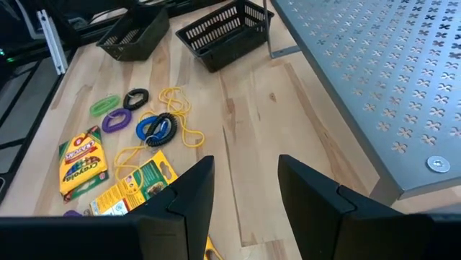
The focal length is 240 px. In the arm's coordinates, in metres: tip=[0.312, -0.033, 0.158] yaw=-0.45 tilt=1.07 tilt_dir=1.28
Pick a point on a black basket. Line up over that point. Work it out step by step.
Black basket: at (204, 35)
Going straight down, the gripper lands at: (285, 250)
Gap right in the picture ≈ -0.099 m
Gap up in the picture ≈ 0.381 m
Picture right, in the arm's axes = (cos(yaw), sin(yaw)) = (cos(-0.45), sin(-0.45)) = (0.900, -0.435)
Picture up, in the arm's axes = (-sin(yaw), cos(yaw)) = (0.435, 0.900)
Move = gap right × picture right + gap up × picture up = -0.099 × (0.900, -0.435) + 0.381 × (0.435, 0.900) = (0.077, 0.386) m
Goal = tip + move = (0.312, -0.033) + (0.077, 0.386) = (0.389, 0.353) m
Distance to move = √(0.077² + 0.386²) = 0.394 m
Lined up already (within 0.02 m)? 0.394 ≥ 0.02, so no
